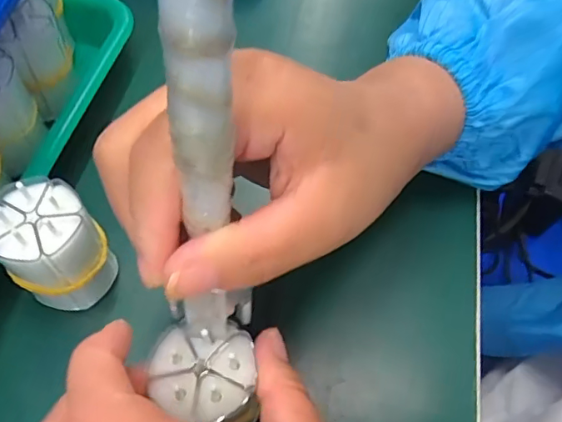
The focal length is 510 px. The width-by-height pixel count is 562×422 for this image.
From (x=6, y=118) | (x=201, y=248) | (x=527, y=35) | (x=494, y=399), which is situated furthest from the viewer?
(x=494, y=399)

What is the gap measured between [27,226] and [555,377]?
297mm

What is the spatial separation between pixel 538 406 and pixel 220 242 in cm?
23.5

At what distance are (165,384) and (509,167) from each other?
0.200 m

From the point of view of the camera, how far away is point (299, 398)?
0.177m

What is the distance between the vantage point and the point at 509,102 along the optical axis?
0.226m

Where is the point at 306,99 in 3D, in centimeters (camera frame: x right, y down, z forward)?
(0.8, -3.5, 16.1)

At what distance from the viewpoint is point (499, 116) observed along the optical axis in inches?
9.07

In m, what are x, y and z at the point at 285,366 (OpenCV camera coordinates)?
(0.002, 0.057, 0.186)

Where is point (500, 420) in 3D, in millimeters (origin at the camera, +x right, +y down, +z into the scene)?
(134, 127, 301)

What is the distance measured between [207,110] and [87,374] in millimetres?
83

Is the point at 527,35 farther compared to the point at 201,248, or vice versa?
the point at 527,35

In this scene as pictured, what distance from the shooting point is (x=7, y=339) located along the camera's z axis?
233mm

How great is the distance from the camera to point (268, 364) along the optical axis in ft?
0.604

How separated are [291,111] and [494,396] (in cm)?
25.8

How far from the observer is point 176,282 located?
15.3cm

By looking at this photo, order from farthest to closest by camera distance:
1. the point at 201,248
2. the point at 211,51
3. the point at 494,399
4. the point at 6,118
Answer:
the point at 494,399
the point at 6,118
the point at 201,248
the point at 211,51

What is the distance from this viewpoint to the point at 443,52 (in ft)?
0.769

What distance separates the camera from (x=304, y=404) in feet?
0.577

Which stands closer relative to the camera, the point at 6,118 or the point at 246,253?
the point at 246,253

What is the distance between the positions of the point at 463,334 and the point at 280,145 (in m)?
0.183

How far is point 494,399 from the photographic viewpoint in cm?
31.8
